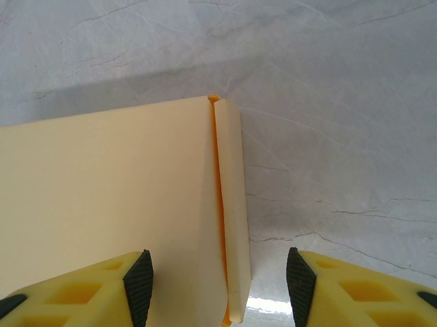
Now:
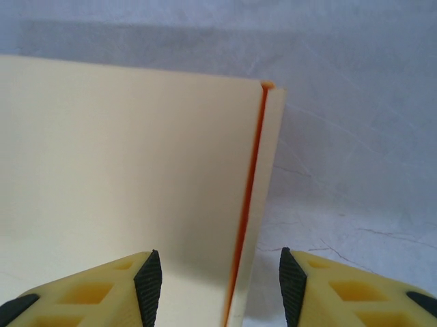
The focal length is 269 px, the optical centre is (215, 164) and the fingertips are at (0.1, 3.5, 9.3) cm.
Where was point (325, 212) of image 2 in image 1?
[305, 200]
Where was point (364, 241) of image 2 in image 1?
[342, 222]
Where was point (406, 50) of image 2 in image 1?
[350, 56]
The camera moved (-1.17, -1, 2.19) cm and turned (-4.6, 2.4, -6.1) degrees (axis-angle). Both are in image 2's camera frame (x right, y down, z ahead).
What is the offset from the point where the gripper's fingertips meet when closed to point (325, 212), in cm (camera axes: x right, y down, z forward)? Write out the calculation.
Match in image 1: (305, 200)
Lens distortion: small
With the camera's turn undone = (305, 200) rotated by (4.6, -2.4, 6.1) degrees = (289, 186)
Shift in x = 289 − 325 = -36 px
Pixels from centre = 289 − 215 = 74 px
Depth = (focal length × move right − pixels from centre × move ahead) / shift = (269 × (-1.17) − 74 × 2.19) / (-36) = (-314.73 − 162.06) / (-36) = -476.79 / (-36) = 13.2 cm
Right of the camera = (x − centre x) × depth / focal length = (325 − 215) × 13.2 / 269 = 5.4 cm
Down from the camera = (y − centre y) × depth / focal length = (212 − 164) × 13.2 / 269 = 2.4 cm
From the fingertips = (right, down, depth) − fingertips = (5.4, 2.4, 13.2) − (0.1, 3.5, 9.3) = (5.3, -1.1, 3.9) cm
Would the fingertips close on that exact spot? no
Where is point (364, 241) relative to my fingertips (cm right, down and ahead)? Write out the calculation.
Match in image 1: (342, 222)
Lens distortion: small
With the camera's turn undone = (342, 222) rotated by (4.6, -2.4, 6.1) degrees = (321, 211)
Shift in x = 321 − 364 = -43 px
Pixels from centre = 321 − 215 = 106 px
Depth = (focal length × move right − pixels from centre × move ahead) / shift = (269 × (-1.17) − 106 × 2.19) / (-43) = (-314.73 − 232.14) / (-43) = -546.87 / (-43) = 12.7 cm
Right of the camera = (x − centre x) × depth / focal length = (364 − 215) × 12.7 / 269 = 7.0 cm
Down from the camera = (y − centre y) × depth / focal length = (241 − 164) × 12.7 / 269 = 3.6 cm
From the fingertips = (right, down, depth) − fingertips = (7.0, 3.6, 12.7) − (0.1, 3.5, 9.3) = (6.9, 0.1, 3.4) cm
Would the fingertips close on that exact spot? no
